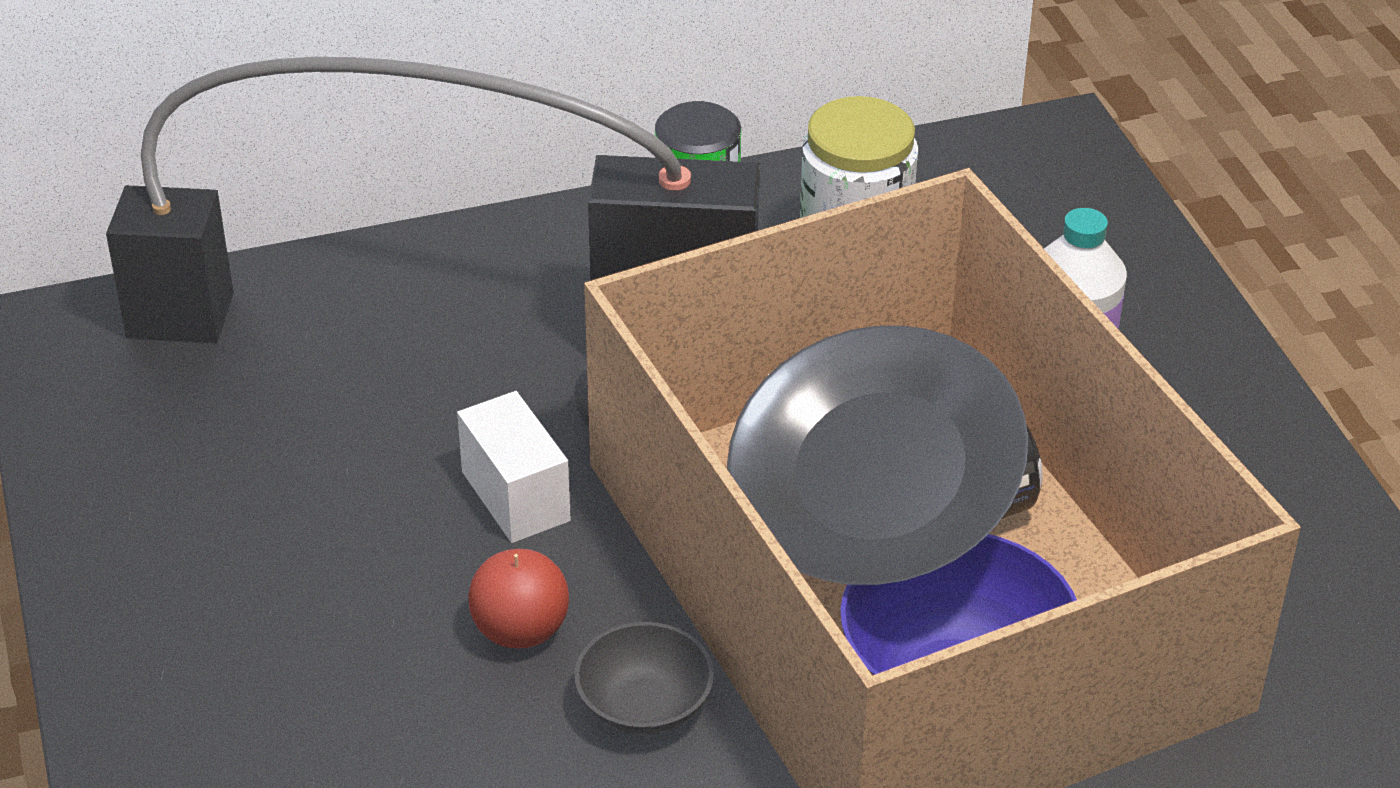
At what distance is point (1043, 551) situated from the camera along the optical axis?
1757 millimetres

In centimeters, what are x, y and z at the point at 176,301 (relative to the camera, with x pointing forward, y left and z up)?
(189.4, 39.2, 6.9)

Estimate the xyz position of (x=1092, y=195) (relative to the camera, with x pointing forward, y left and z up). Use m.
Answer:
(2.062, -0.320, 0.162)

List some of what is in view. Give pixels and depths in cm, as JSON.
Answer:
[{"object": "block", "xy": [514, 466], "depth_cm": 173.8}, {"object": "plate", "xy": [880, 453], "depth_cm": 170.0}]

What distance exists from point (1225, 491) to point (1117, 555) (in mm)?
171

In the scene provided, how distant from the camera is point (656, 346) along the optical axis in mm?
1769

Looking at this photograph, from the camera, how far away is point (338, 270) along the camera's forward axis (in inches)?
78.17

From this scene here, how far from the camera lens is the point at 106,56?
2037 millimetres

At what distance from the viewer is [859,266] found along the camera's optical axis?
1.810 metres

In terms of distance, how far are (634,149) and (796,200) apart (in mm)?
256

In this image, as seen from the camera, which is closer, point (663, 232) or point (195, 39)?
point (663, 232)

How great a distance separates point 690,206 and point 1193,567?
1.569 feet

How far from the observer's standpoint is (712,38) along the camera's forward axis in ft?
7.245

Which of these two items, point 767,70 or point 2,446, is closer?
point 2,446

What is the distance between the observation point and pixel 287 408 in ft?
6.124

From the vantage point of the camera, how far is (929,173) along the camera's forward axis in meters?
2.082

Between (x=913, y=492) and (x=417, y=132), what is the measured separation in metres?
0.695

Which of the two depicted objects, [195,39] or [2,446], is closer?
[2,446]
